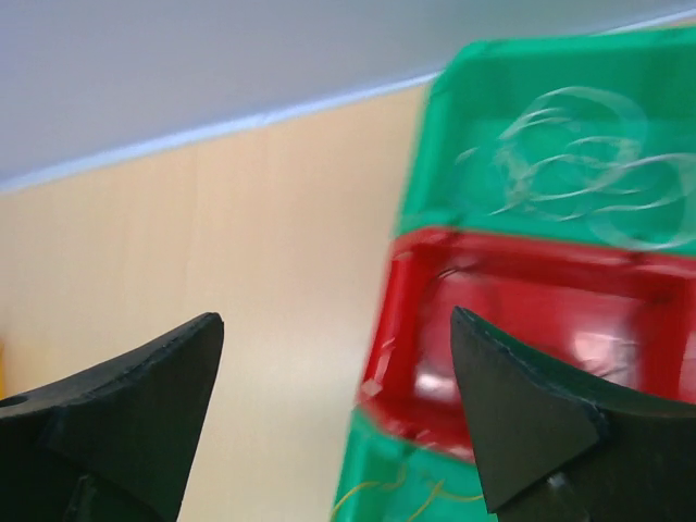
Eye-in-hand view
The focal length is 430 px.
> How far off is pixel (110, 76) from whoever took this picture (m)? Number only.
0.376
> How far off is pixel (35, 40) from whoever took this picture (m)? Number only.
0.335
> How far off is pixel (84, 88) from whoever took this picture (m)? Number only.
0.396
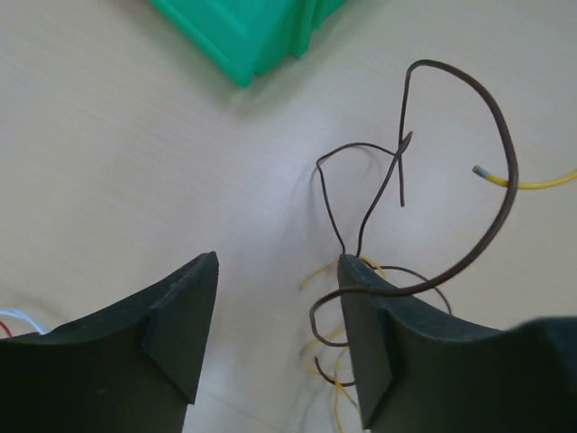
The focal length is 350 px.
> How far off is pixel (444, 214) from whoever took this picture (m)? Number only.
0.235
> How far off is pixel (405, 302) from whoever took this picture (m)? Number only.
0.091
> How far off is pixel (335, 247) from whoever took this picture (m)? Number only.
0.224
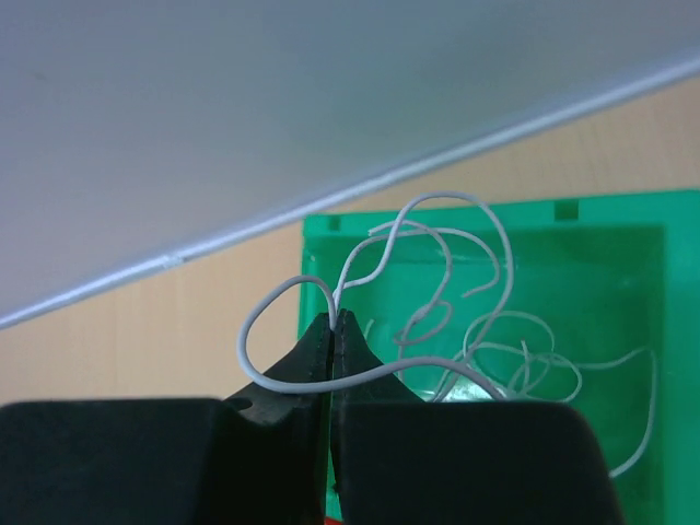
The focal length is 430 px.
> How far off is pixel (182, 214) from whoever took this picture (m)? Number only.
0.296
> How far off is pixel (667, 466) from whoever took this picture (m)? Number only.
0.111
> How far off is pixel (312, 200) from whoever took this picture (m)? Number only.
0.285
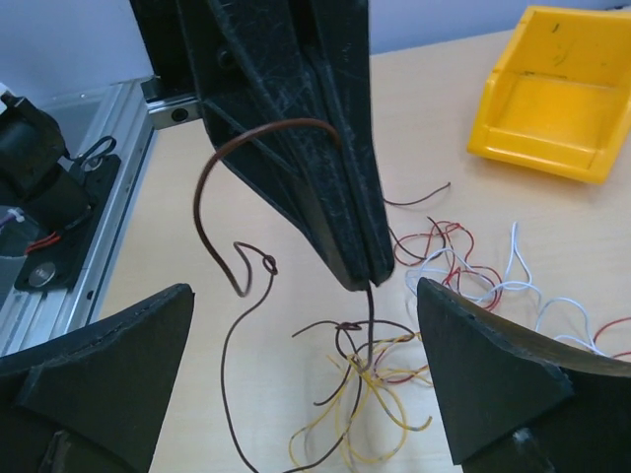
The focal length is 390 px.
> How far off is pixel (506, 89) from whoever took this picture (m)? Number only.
0.407
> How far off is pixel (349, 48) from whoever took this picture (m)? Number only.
0.100
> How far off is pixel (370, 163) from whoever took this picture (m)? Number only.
0.107
